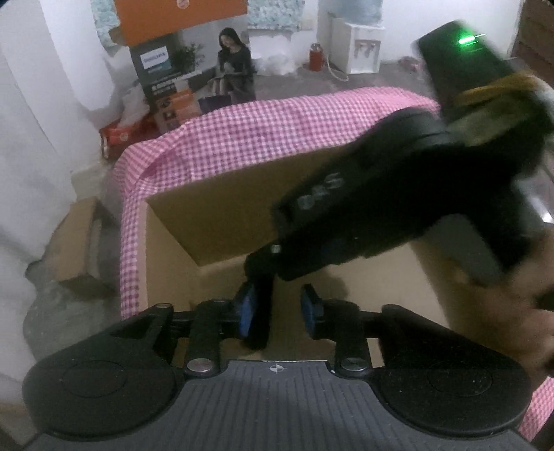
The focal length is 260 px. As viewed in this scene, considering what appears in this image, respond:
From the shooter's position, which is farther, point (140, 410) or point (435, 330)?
point (435, 330)

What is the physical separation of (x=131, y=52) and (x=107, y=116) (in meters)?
0.57

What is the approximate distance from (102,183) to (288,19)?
4.394 feet

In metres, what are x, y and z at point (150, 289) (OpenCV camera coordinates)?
(-0.071, 0.033, 0.129)

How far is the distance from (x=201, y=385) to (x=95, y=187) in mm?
1209

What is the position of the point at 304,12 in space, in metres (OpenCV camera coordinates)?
(0.151, -1.287, 1.146)

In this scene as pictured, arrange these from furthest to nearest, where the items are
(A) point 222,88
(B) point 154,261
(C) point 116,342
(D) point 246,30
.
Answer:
(A) point 222,88 > (D) point 246,30 > (B) point 154,261 > (C) point 116,342

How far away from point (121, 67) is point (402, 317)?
5.526 ft

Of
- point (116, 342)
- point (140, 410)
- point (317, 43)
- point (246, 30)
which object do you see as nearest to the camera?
point (140, 410)

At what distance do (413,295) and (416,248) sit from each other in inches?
2.09

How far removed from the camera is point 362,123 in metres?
0.35

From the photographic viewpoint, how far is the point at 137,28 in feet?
1.79

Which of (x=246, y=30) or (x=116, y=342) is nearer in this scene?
(x=116, y=342)

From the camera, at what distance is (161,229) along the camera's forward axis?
0.574ft

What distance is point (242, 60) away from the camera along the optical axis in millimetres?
822

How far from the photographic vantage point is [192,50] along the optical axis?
2.330 ft

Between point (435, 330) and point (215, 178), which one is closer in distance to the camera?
point (435, 330)

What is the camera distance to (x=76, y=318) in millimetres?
642

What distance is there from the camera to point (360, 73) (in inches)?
54.11

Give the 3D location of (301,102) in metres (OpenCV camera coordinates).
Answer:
(0.033, -0.188, 0.355)

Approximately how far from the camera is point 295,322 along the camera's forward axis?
210mm

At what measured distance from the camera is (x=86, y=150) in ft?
3.09

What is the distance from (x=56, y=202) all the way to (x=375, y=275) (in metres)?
1.19
